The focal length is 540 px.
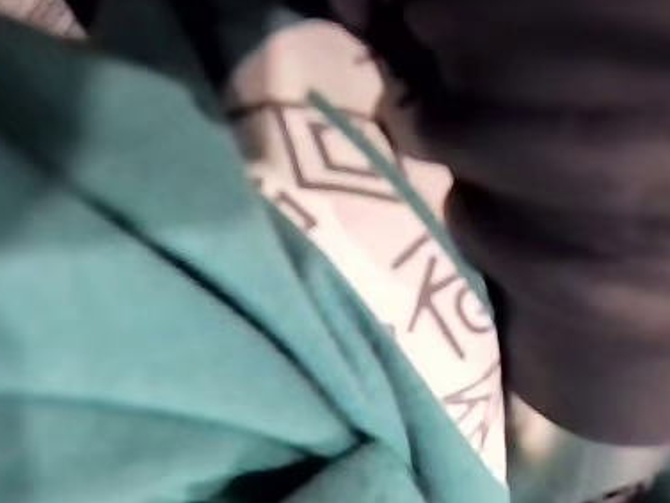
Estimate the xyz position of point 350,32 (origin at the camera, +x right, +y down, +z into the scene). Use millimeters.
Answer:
(2, -25, 66)

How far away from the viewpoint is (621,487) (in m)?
0.07

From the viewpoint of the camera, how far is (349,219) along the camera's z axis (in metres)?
0.06

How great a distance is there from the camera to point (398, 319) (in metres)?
0.06

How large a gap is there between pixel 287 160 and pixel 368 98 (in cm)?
1.3

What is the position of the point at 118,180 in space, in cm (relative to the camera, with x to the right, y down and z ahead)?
(-2.0, -0.6, 5.3)

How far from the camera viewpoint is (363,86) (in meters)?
0.07

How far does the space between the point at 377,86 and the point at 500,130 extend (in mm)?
16

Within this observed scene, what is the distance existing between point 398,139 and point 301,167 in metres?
0.01

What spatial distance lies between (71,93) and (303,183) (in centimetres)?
2.3

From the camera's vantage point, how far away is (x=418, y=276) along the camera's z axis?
64 millimetres

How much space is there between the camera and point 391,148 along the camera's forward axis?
6.7cm

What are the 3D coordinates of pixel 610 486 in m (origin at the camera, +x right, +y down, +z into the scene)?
(0.040, 0.034, 0.072)

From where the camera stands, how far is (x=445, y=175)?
0.07 meters

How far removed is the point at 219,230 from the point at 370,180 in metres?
0.02

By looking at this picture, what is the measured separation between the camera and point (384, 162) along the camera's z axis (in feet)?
0.21

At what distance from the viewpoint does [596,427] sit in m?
0.07
